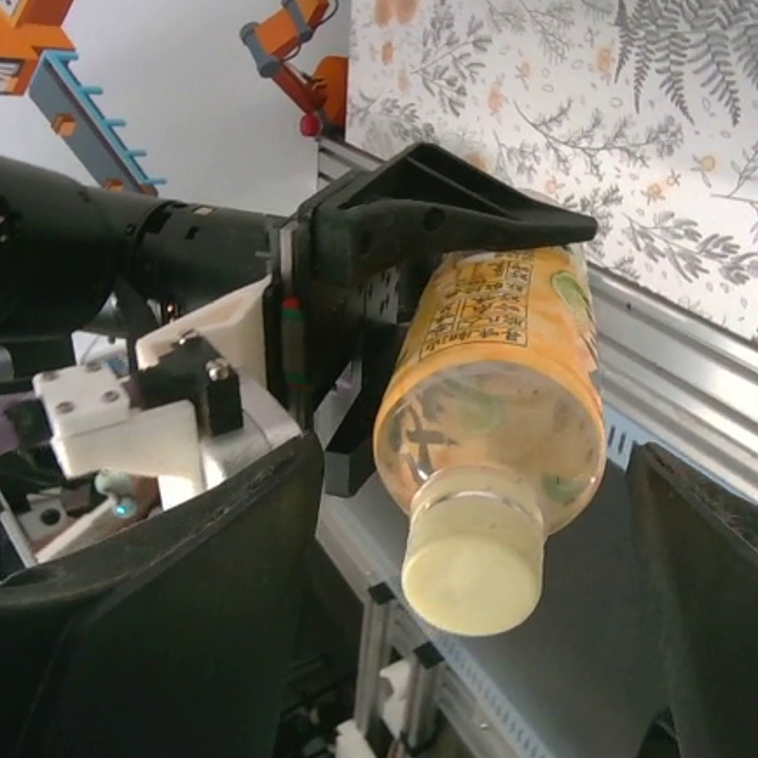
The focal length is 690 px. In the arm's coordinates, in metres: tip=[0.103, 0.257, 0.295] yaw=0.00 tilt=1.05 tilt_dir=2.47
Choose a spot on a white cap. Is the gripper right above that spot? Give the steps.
White cap: pixel (472, 568)
Going straight down, the gripper lands at: (589, 418)
Offset right in the picture: about 0.012 m (as if seen from straight overhead; perspective puts the point's pixel left of the landing spot)
Offset up in the picture: about -0.019 m
Picture right, in the arm's axes = (cos(yaw), sin(yaw)) = (cos(0.00), sin(0.00)) = (1.000, 0.000)
Picture up, in the arm's axes = (-sin(yaw), cos(yaw)) = (0.000, 1.000)
Move = offset right * picture right + offset up * picture up = 0.012 * (1.000, 0.000) + (-0.019) * (0.000, 1.000) = (0.012, -0.019) m
Goal = tip + move = (0.103, 0.257) + (0.012, -0.019) = (0.115, 0.238) m
Distance to move = sqrt(0.012^2 + (-0.019)^2) = 0.022 m
Lined up (within 0.02 m)? 0.022 >= 0.02, so no
